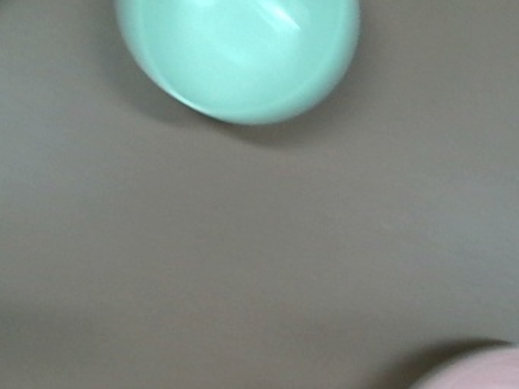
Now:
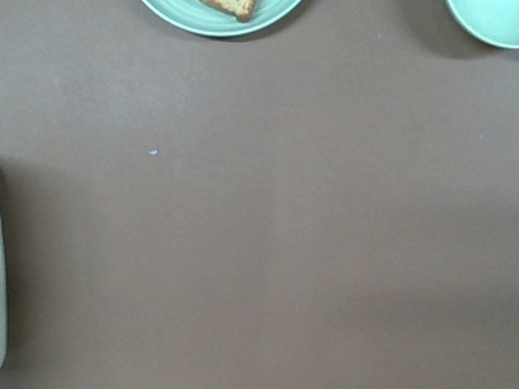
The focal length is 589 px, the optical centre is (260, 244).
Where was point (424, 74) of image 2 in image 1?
[118, 134]
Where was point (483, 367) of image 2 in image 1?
out of view
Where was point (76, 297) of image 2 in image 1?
out of view
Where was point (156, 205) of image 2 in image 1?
out of view
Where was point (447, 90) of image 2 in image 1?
[146, 161]
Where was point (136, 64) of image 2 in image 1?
out of view
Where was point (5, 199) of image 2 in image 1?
out of view
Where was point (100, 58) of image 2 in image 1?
out of view
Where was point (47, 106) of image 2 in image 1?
out of view
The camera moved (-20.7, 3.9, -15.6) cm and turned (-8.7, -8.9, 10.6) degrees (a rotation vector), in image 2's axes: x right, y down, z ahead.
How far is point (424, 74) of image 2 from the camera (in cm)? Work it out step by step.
In image 1: (118, 134)
Lens distortion: small
With the camera's turn undone = (118, 134) rotated by (8.7, 8.9, -10.6) degrees = (182, 63)
Shift in x = 182 - 424 = -242 px
Pixels from centre = 182 - 260 = -78 px
Depth = (focal length · move right - pixels from centre · move ahead) / shift = (589 · (-20.7) - (-78) · (-15.6)) / (-242) = (-12192.3 - 1216.8) / (-242) = -13409.1 / (-242) = 55.4 cm
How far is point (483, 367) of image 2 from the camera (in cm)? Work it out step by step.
In image 1: out of view, so can't triangulate
Depth by eye ≈ 59.6 cm
